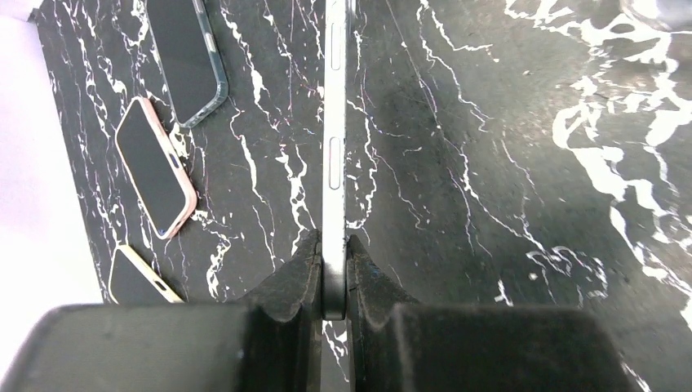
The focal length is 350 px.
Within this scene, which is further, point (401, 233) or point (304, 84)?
point (304, 84)

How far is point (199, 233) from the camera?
0.35m

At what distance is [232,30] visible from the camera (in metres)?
0.31

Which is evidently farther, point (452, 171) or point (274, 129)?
point (274, 129)

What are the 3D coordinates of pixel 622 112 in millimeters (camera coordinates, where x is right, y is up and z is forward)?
(136, 42, 168)

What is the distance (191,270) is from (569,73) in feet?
1.17

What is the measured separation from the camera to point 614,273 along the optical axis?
0.17 m

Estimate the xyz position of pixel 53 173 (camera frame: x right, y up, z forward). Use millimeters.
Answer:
(-423, 38, 515)

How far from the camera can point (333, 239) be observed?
0.366 feet

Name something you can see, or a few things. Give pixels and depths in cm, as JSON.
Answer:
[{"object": "tabletop", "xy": [506, 212], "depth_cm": 19.9}]

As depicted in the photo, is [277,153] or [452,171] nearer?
[452,171]

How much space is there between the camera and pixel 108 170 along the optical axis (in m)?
0.45

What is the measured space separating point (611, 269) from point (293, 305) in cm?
17.6

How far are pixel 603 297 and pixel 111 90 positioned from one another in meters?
0.53

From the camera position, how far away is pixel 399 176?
233mm

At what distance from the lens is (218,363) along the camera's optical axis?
31 millimetres

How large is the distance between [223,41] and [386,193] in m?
0.21

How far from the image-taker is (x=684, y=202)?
0.16 metres
